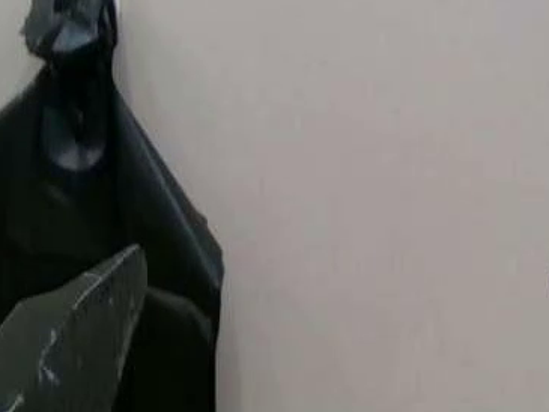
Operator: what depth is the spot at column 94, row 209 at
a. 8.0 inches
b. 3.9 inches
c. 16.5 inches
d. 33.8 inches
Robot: c
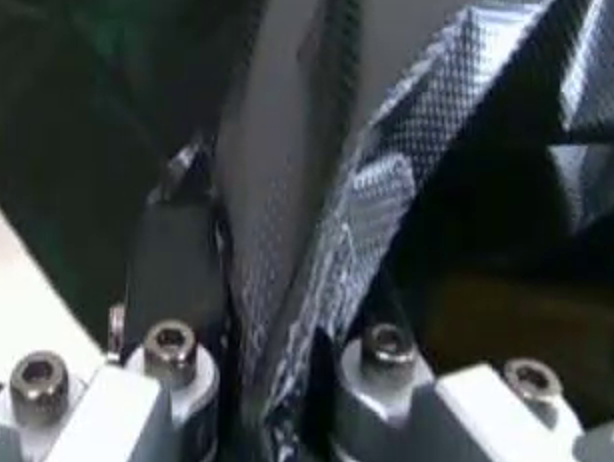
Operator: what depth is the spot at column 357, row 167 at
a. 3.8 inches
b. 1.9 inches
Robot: a
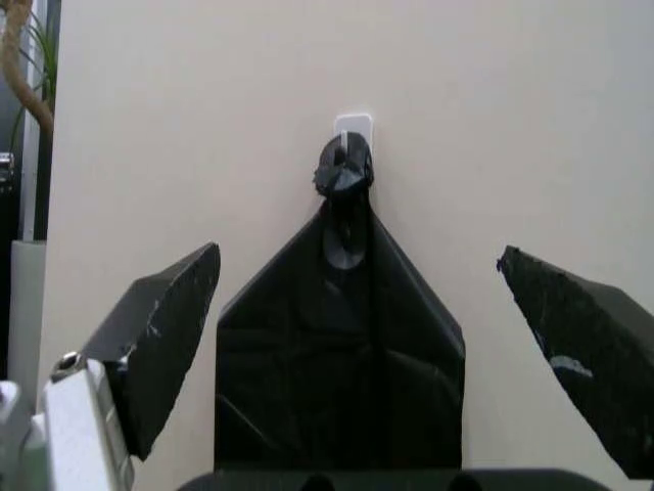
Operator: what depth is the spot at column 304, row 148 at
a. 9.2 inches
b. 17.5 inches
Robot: b
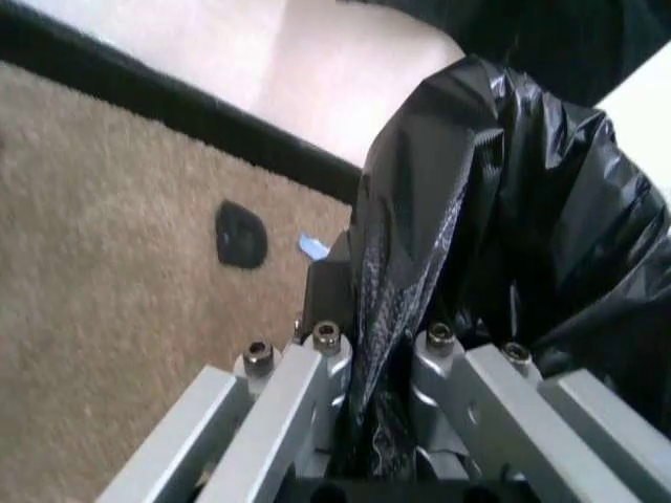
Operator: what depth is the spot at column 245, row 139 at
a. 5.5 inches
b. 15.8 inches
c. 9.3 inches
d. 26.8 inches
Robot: b
